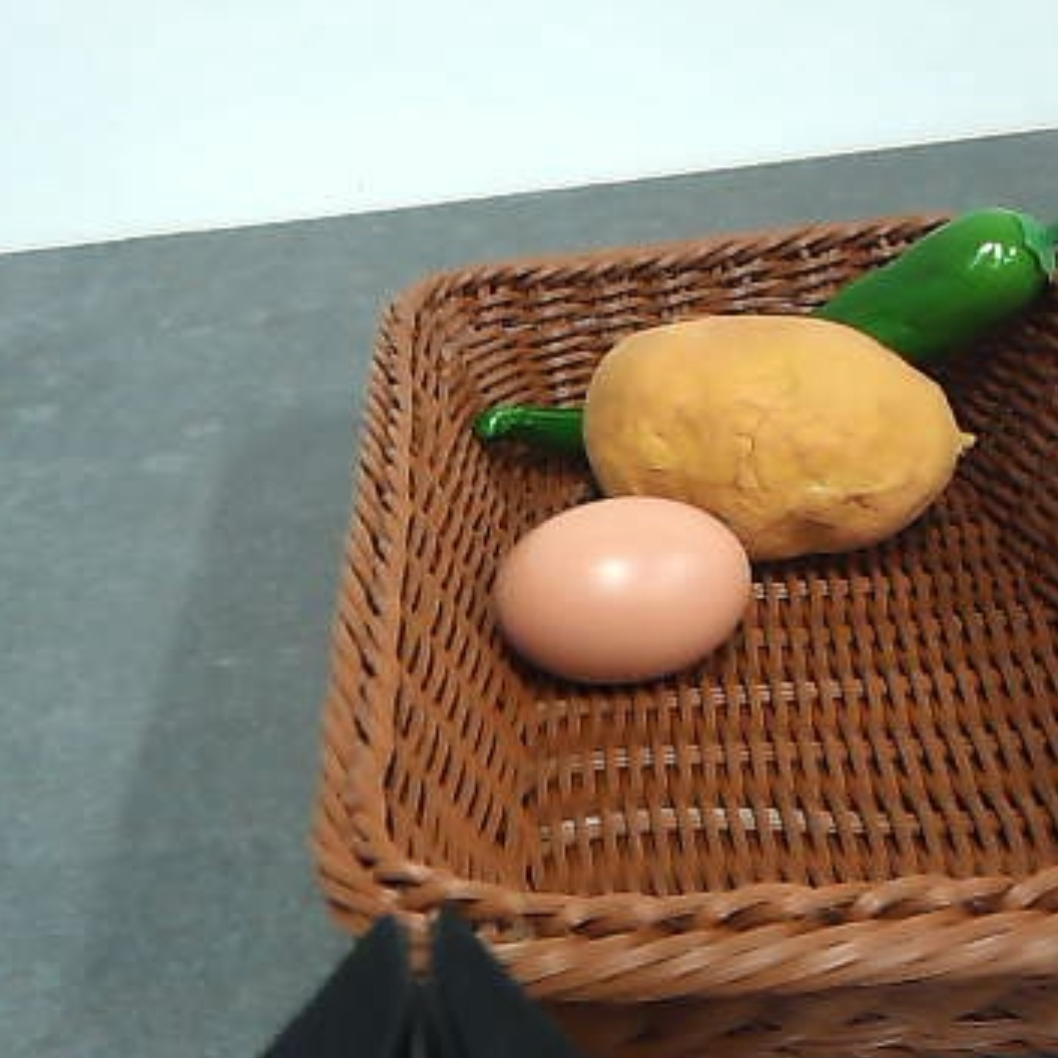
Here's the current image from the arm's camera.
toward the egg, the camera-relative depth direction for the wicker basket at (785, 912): farther
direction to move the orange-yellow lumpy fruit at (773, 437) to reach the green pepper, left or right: right
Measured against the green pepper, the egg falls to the left in the image.
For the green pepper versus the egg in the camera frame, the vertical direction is up.
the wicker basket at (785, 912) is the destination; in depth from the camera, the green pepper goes closer
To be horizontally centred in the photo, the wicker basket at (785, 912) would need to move left.
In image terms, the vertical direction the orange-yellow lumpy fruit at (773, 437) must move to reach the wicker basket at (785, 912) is down.
